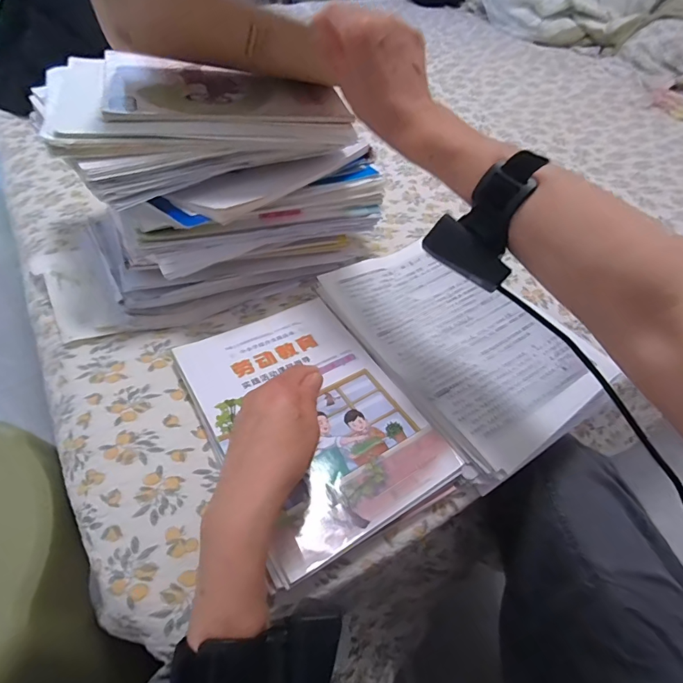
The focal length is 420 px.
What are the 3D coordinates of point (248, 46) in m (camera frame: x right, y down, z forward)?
(-0.088, -0.279, 0.397)

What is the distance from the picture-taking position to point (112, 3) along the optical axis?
14.42 inches

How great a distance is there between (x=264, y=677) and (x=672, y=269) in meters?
0.33

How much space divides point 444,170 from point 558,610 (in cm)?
44.9

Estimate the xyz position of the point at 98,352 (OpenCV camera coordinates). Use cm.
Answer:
(-26.5, 1.2, 45.7)

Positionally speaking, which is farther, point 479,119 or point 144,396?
point 479,119

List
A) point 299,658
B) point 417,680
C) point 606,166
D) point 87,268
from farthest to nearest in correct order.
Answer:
point 606,166, point 417,680, point 87,268, point 299,658

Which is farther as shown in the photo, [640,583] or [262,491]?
[640,583]

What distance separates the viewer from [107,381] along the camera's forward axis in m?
0.43

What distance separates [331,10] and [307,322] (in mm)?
293

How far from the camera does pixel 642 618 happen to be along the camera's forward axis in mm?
393

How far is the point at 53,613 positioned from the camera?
349mm

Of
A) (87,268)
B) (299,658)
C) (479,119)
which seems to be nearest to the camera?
(299,658)

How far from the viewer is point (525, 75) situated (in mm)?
1221

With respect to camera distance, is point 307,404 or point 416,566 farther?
point 416,566

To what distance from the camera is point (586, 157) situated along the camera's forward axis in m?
0.93

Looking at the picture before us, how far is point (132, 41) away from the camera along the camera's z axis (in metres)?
0.42

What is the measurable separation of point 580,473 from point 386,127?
0.42 meters

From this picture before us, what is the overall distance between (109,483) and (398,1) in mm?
2174

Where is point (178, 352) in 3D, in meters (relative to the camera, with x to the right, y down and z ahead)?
(-0.173, 0.011, 0.446)

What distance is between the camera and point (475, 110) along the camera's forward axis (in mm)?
1043

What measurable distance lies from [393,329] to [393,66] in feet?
0.85

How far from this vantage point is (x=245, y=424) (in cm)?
29.8
